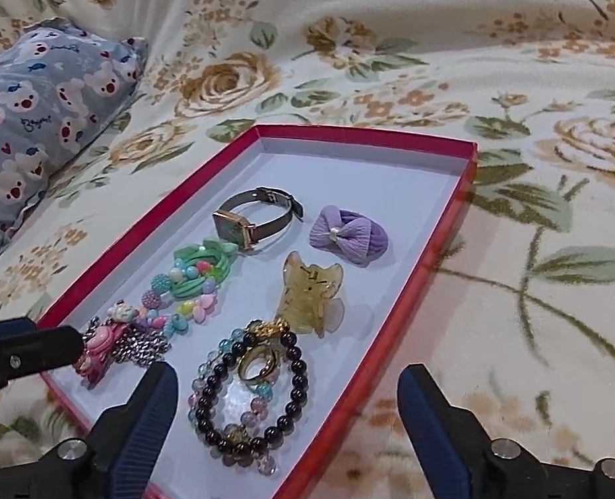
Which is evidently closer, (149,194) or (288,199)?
(288,199)

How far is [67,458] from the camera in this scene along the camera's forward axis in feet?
0.214

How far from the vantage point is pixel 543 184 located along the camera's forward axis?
0.261 metres

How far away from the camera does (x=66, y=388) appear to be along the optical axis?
224 mm

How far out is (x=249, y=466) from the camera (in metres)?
0.164

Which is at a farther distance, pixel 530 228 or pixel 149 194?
pixel 149 194

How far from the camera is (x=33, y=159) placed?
1.808 ft

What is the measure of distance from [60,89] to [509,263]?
733 millimetres

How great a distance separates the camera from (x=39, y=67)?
1.842 feet

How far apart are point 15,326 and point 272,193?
216mm

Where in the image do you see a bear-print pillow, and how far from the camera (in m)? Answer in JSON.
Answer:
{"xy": [11, 153], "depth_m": 0.513}

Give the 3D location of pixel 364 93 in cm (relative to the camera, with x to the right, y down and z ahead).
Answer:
(7.1, -19.1, 46.9)

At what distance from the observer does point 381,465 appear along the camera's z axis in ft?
0.485

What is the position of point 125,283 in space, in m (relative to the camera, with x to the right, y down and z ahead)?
(-0.140, 0.026, 0.291)

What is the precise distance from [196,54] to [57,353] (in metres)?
0.597

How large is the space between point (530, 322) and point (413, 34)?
456mm

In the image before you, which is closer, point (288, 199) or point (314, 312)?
point (314, 312)

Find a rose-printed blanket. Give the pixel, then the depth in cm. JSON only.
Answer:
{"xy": [506, 28], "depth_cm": 43.3}

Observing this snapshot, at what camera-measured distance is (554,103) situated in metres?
0.334
